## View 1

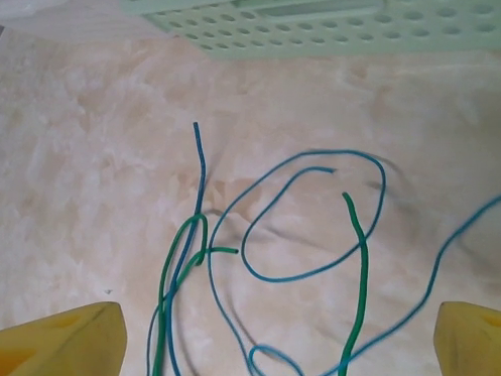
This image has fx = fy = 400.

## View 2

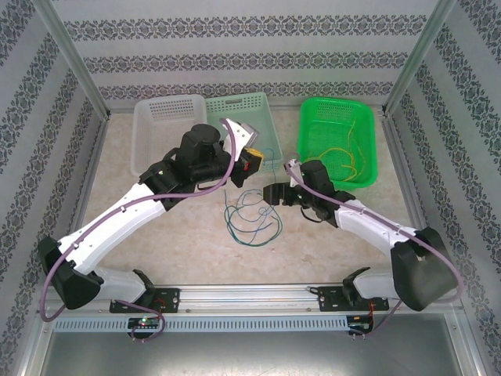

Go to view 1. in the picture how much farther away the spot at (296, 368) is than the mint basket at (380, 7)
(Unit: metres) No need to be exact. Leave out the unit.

0.03

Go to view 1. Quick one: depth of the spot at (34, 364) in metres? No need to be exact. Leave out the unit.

0.07

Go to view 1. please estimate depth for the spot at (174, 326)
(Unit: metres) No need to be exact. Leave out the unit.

0.26

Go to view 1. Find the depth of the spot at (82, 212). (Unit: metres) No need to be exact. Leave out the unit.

0.35

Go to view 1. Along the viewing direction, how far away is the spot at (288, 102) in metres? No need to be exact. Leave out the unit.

0.25

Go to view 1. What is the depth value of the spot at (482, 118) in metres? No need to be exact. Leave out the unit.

0.18

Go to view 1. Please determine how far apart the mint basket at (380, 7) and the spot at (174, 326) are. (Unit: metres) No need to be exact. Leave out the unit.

0.22

